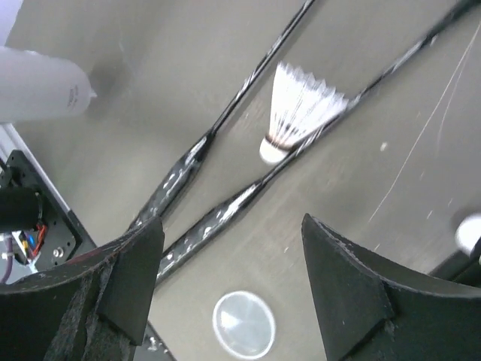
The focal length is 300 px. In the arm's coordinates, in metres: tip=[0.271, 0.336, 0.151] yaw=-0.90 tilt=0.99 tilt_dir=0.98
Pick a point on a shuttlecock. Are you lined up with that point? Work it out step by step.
Shuttlecock: at (304, 104)
Going straight down, the gripper lands at: (297, 211)
Gap right in the picture ≈ 0.018 m
Gap up in the picture ≈ 0.084 m
Picture right, in the arm's axes = (cos(yaw), sin(yaw)) = (cos(-0.90), sin(-0.90)) = (0.622, -0.783)
Picture up, in the arm's axes = (-sin(yaw), cos(yaw)) = (0.783, 0.622)
Move = gap right · picture right + gap up · picture up = 0.018 · (0.622, -0.783) + 0.084 · (0.783, 0.622) = (0.077, 0.038) m
New position = tip + move = (0.271, 0.336) + (0.077, 0.038) = (0.348, 0.374) m
Length of the move = √(0.077² + 0.038²) = 0.086 m
Lined up (within 0.02 m)? 0.086 ≥ 0.02, so no
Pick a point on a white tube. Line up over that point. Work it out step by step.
White tube: at (42, 86)
Going straight down, the gripper lands at: (297, 211)
Gap right in the picture ≈ -0.220 m
Gap up in the picture ≈ 0.117 m
Picture right, in the arm's axes = (cos(yaw), sin(yaw)) = (cos(-0.90), sin(-0.90)) = (0.622, -0.783)
Picture up, in the arm's axes = (-sin(yaw), cos(yaw)) = (0.783, 0.622)
Move = gap right · picture right + gap up · picture up = -0.220 · (0.622, -0.783) + 0.117 · (0.783, 0.622) = (-0.045, 0.245) m
New position = tip + move = (0.271, 0.336) + (-0.045, 0.245) = (0.226, 0.581) m
Length of the move = √((-0.045)² + 0.245²) = 0.249 m
Already lined up (within 0.02 m)? 0.249 ≥ 0.02, so no
